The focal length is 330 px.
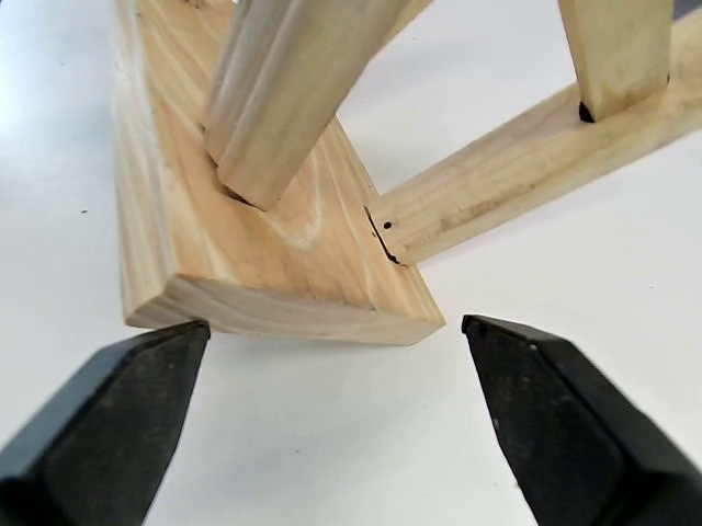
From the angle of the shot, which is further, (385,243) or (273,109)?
(385,243)

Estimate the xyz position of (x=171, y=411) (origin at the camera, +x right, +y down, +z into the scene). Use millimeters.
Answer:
(-43, 31, 81)

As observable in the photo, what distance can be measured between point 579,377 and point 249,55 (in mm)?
104

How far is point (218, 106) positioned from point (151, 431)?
0.282 feet

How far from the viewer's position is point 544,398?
66 millimetres

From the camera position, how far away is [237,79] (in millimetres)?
88

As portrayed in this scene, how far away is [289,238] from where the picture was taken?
110 millimetres

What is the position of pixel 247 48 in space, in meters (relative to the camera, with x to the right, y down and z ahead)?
(-0.026, -0.060, 0.085)

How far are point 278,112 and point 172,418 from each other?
3.19 inches

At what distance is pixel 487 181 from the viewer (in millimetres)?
140

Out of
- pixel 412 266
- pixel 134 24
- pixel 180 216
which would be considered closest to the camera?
pixel 180 216

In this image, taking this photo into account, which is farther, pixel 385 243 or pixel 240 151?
pixel 385 243

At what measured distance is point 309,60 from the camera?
0.268 feet

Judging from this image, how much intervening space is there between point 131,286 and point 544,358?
0.098 meters

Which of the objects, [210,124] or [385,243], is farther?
[385,243]

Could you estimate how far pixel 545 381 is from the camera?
6.5 centimetres

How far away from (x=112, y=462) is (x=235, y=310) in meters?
0.044

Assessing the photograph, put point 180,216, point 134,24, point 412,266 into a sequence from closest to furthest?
point 180,216
point 134,24
point 412,266

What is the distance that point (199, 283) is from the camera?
82 mm

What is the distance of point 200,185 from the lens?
0.300ft

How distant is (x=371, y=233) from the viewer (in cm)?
17.3

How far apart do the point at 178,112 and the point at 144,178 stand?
0.027 m

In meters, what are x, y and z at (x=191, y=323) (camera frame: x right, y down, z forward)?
(-0.041, 0.010, 0.088)
